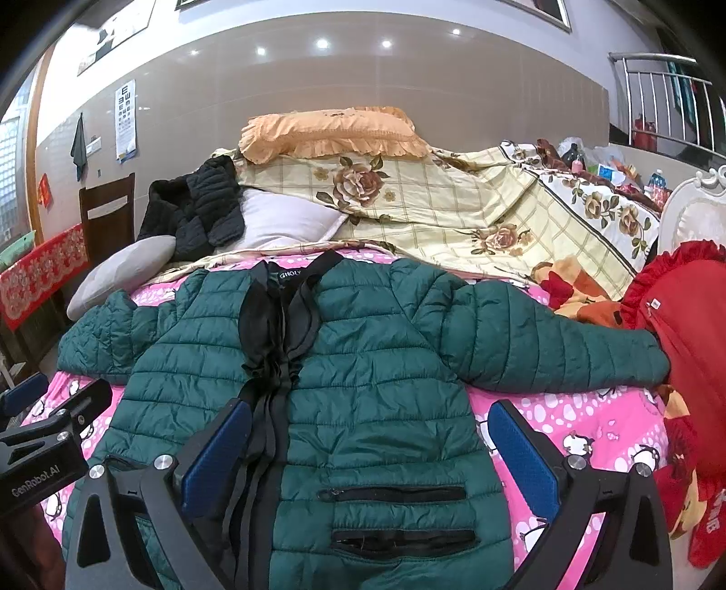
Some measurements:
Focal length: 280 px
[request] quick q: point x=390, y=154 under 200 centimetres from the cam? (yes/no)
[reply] Yes.
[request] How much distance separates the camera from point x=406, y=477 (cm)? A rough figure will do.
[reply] About 21 centimetres.
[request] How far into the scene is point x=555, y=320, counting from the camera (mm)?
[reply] About 330 millimetres.
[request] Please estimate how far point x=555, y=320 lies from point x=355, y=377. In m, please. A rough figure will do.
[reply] About 0.29 metres.
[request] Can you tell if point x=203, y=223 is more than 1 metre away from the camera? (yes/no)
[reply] No.
